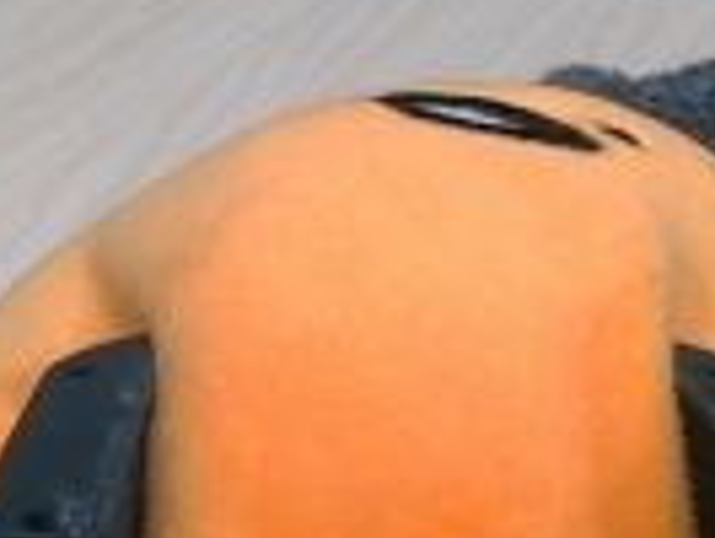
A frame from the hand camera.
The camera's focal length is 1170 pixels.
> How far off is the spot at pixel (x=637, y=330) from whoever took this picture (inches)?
The camera is 4 inches from the spot at pixel (x=637, y=330).
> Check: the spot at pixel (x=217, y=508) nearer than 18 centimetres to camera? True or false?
true
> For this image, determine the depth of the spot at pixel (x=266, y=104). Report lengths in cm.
40 centimetres or so.
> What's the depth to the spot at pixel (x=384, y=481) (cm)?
That's 8 centimetres.
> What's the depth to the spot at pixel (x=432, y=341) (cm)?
It's roughly 9 centimetres from the lens.
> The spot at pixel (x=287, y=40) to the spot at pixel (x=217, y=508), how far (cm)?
Just about 38 centimetres.
